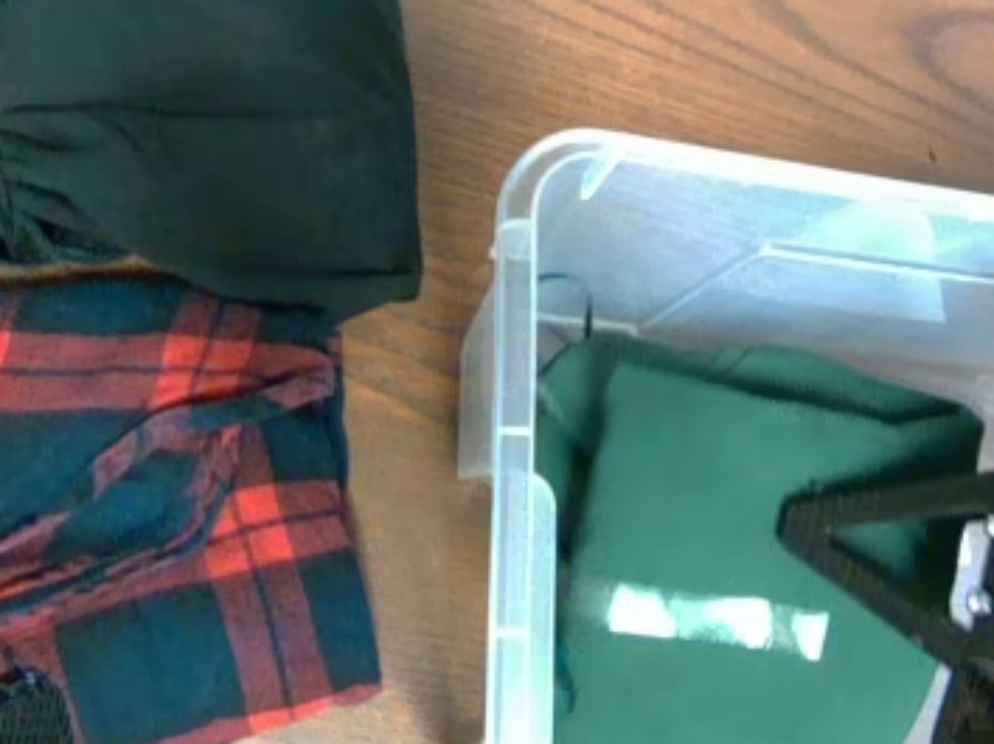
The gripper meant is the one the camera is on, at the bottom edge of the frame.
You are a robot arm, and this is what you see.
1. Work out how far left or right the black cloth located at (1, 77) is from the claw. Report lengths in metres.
Left: 0.160 m
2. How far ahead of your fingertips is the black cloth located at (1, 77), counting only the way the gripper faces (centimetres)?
~24.4 cm
